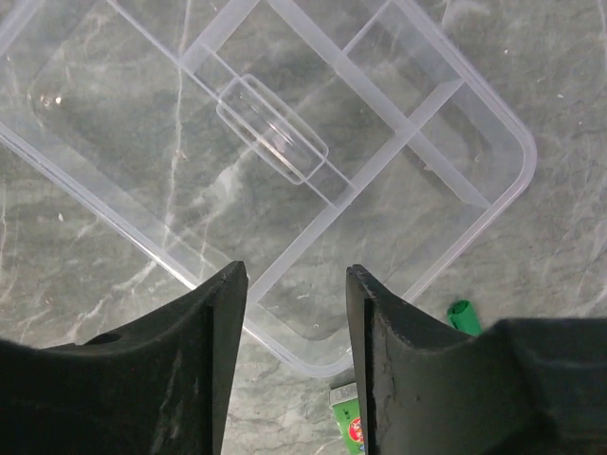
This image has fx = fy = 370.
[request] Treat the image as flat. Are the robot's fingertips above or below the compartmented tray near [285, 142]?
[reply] Below
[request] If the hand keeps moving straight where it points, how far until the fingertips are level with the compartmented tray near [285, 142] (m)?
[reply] 0.065 m
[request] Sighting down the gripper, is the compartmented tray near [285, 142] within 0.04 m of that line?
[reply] Yes
